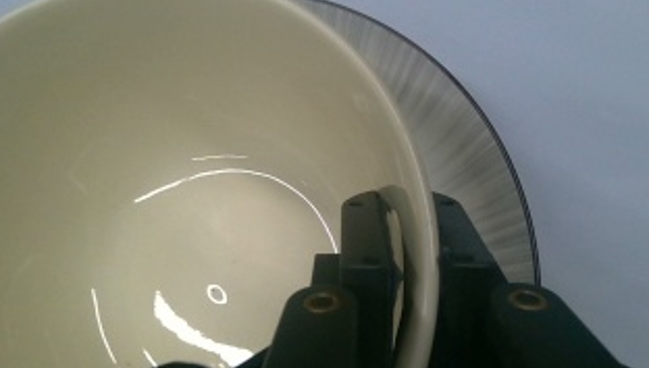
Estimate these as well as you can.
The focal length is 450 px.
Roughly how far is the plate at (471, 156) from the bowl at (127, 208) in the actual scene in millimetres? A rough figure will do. Roughly 126 millimetres in a straight line.
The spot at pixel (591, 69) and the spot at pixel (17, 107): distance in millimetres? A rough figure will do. About 188 millimetres, straight-line.
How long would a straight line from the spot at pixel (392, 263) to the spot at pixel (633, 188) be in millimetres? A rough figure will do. I get 114 millimetres.
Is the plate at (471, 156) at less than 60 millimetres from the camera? nope
